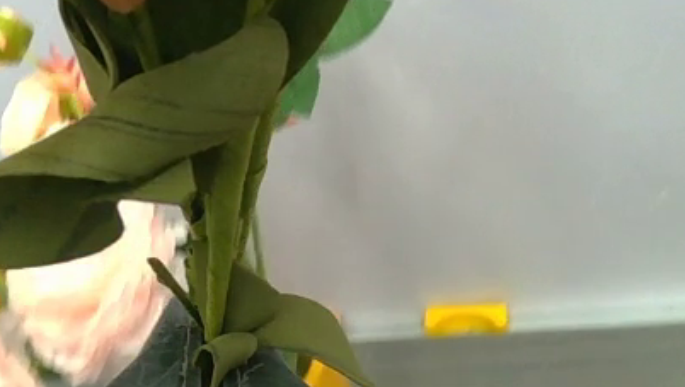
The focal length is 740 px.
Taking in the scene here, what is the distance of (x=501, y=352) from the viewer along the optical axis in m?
0.699

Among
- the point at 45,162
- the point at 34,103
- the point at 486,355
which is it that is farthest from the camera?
the point at 486,355

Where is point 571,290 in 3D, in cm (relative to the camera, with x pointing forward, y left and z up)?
(72.0, -20.9, -9.2)

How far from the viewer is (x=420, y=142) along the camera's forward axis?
2.075 feet

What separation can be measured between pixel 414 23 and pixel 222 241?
19.21 inches

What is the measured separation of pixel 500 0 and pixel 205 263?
1.604 ft

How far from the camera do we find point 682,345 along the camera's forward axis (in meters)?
0.675

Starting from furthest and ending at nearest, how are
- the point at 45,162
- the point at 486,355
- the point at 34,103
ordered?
the point at 486,355 > the point at 34,103 > the point at 45,162

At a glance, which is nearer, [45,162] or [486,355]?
[45,162]

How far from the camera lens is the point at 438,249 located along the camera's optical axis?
69.9 cm

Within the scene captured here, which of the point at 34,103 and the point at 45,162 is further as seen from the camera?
the point at 34,103

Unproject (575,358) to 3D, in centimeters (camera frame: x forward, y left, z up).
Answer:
(68.1, -20.2, -14.8)

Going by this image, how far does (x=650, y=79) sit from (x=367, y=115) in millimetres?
210

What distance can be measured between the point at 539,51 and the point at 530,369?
279 millimetres

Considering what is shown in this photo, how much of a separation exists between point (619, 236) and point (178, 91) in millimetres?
642

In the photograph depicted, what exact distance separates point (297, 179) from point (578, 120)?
233 mm

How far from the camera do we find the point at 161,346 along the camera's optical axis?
11.3cm

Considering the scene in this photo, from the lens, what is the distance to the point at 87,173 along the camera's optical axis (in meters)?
0.090

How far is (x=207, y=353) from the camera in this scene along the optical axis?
110 mm

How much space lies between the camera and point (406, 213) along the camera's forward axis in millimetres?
678

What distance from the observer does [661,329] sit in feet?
2.272

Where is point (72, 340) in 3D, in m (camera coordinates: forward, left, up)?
(0.261, 0.101, -0.055)
